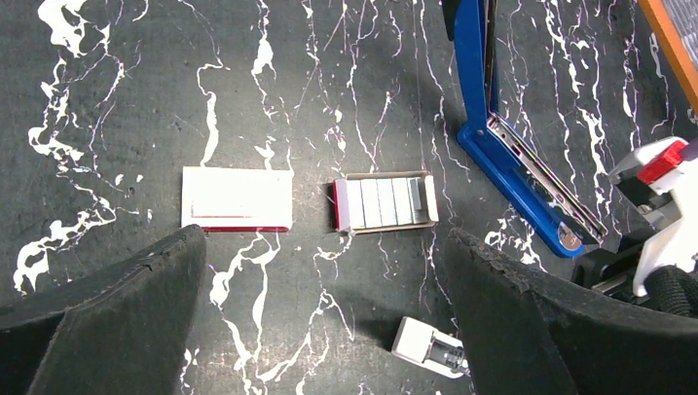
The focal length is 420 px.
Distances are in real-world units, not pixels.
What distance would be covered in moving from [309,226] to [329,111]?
8.6 centimetres

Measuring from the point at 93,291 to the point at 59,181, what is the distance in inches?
7.69

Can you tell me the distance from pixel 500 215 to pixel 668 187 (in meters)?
0.15

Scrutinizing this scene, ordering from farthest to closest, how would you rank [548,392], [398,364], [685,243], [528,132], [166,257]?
1. [528,132]
2. [398,364]
3. [685,243]
4. [166,257]
5. [548,392]

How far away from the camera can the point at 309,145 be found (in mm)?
300

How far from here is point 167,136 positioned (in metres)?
0.26

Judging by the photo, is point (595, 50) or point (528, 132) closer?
point (528, 132)

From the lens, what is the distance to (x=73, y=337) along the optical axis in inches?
2.83

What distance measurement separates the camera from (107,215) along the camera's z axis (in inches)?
9.70

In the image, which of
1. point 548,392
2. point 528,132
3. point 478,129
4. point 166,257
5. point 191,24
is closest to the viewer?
point 548,392

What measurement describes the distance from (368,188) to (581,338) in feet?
0.79

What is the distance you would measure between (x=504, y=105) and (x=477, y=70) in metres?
0.10

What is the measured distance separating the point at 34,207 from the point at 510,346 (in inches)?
10.16

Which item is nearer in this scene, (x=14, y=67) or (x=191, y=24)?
(x=14, y=67)

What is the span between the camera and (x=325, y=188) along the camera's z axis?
0.30m

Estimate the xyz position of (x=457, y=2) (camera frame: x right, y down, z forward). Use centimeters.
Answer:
(6.6, -11.9, 25.7)

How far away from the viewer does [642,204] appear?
0.744 ft

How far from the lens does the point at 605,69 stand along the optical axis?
16.85 inches

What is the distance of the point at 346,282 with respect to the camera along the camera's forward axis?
0.30m

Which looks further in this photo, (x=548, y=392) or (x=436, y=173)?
(x=436, y=173)

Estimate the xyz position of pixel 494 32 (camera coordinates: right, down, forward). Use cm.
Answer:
(9.3, -10.6, 27.0)

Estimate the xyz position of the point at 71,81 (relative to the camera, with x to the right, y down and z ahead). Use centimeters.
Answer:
(-17.0, -7.1, 24.7)

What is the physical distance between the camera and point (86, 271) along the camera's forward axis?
0.24 m
